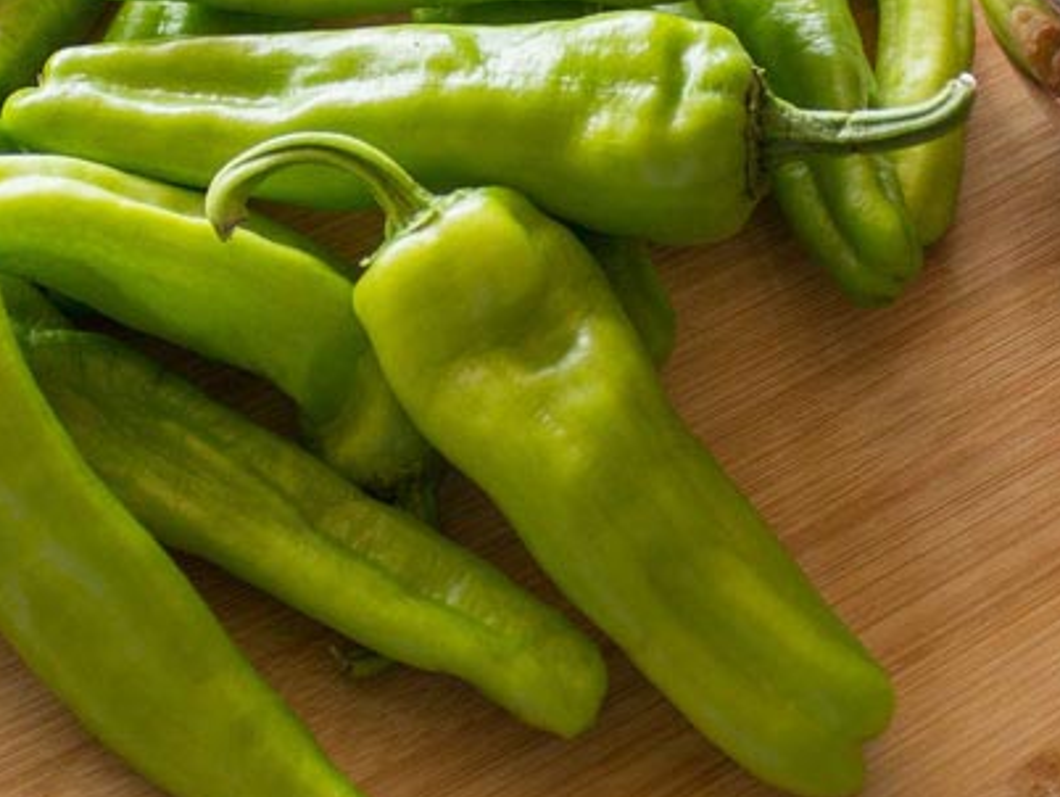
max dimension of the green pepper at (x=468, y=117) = 17.8 cm.
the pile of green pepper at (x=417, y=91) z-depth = 58.9 cm.
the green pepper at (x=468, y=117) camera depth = 58.4 cm.
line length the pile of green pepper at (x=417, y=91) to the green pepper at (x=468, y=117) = 1.2 cm.
